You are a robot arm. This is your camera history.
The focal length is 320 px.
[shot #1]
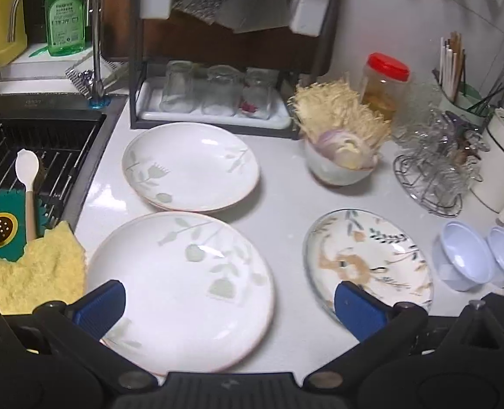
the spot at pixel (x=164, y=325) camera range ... 300mm
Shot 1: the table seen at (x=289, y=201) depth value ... 467mm
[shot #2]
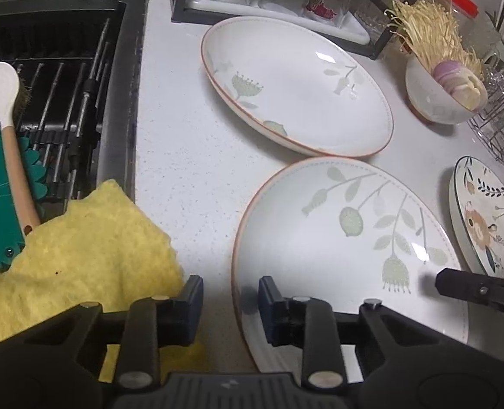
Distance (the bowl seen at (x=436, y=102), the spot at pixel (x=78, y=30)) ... 429mm
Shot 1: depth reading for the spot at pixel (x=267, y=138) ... 567mm
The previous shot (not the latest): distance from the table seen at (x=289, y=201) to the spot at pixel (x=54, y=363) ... 424mm
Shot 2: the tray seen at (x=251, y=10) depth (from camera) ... 326mm
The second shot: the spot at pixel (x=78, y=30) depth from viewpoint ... 300mm
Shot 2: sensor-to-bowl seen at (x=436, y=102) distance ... 328mm
